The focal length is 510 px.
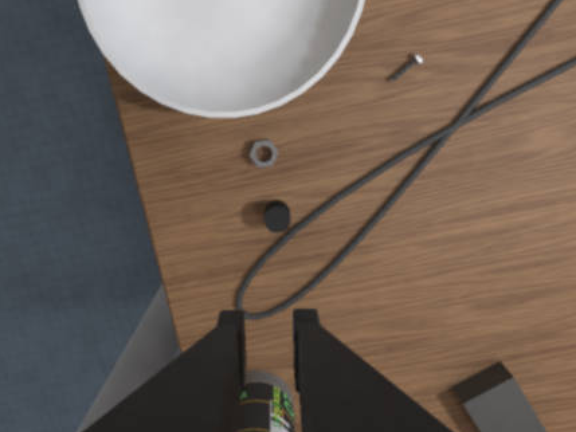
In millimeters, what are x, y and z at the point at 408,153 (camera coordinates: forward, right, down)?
(328, 76, -40)

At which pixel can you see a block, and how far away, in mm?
(506, 420), 356 mm

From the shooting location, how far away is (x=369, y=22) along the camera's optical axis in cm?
31.3

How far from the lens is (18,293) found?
127.9 centimetres

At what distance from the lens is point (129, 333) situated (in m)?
1.31

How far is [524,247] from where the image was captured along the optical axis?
35.0 centimetres

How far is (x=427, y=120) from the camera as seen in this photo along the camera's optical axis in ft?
1.07

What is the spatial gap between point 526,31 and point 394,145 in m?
0.10

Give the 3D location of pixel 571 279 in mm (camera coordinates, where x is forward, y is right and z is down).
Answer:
(356, 190, 43)

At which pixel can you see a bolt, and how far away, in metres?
[408, 66], 0.315 metres

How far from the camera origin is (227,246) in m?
0.34

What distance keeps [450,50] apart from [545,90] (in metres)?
0.07

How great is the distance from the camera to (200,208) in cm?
33.7

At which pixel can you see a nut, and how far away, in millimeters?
(259, 161), 322 millimeters

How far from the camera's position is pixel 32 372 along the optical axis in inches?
52.44

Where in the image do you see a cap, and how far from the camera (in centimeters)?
(277, 216), 31.8 centimeters
